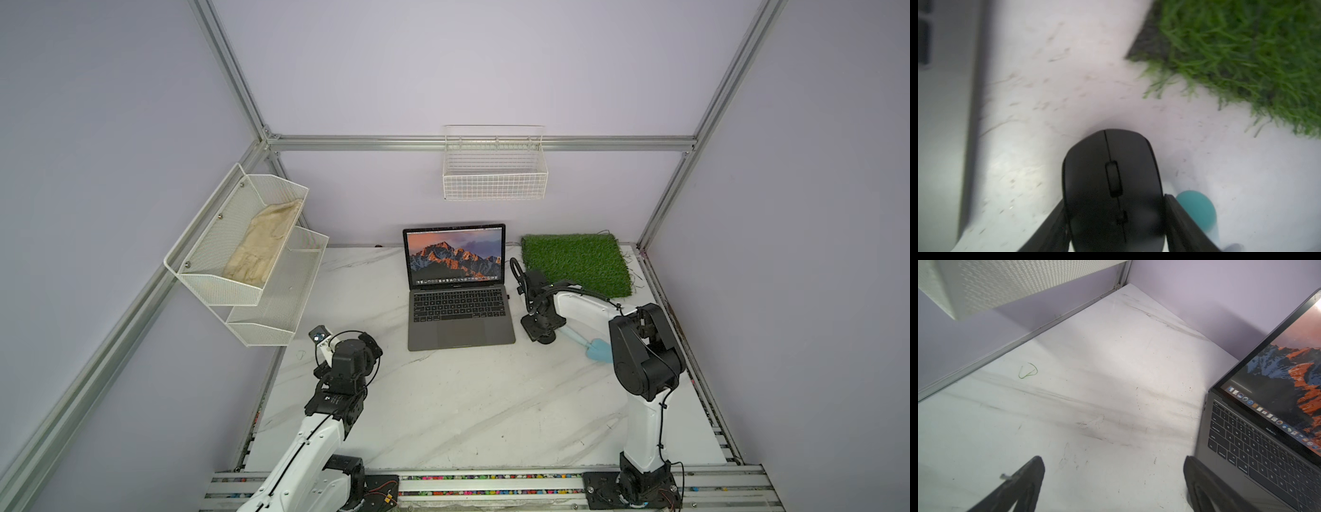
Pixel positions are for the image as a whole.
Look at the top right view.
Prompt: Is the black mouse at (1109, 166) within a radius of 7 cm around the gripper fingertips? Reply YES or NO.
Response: YES

